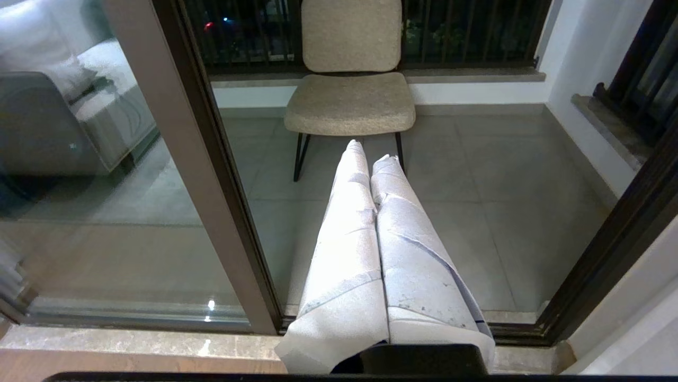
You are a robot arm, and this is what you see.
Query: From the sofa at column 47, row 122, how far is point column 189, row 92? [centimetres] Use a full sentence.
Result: Measured in 3D, the distance from the sofa at column 47, row 122 to point column 189, row 92 is 34.3 centimetres.
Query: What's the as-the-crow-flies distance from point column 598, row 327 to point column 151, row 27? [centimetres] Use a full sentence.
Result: The distance from point column 598, row 327 to point column 151, row 27 is 115.3 centimetres.
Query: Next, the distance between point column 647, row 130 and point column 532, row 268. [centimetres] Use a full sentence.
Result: Between point column 647, row 130 and point column 532, row 268, the distance is 71.7 centimetres.
